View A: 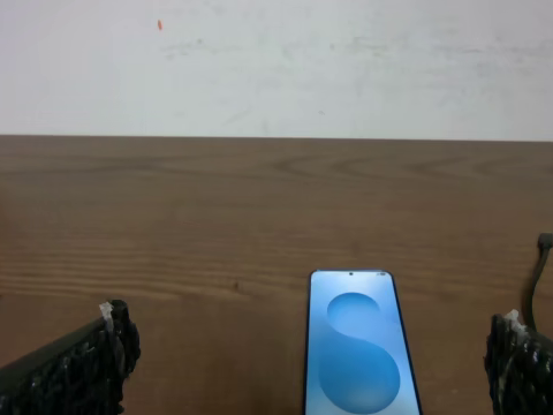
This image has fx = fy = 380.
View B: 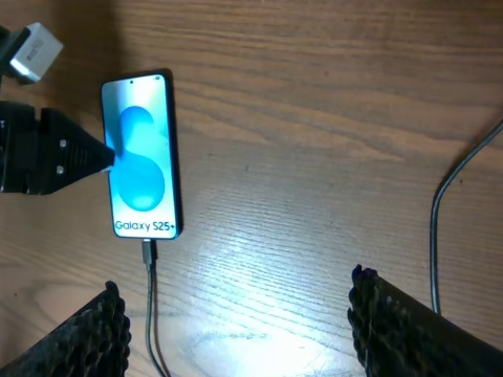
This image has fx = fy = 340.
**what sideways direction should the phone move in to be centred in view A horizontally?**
left

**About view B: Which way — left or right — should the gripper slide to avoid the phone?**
right

